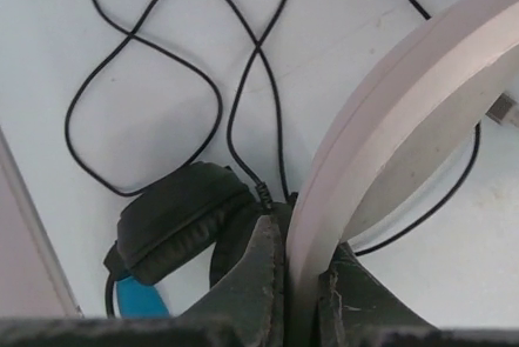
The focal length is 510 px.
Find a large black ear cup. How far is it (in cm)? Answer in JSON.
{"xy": [173, 220], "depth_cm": 32.1}
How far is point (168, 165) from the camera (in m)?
0.422
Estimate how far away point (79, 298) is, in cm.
48.3
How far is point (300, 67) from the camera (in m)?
0.371
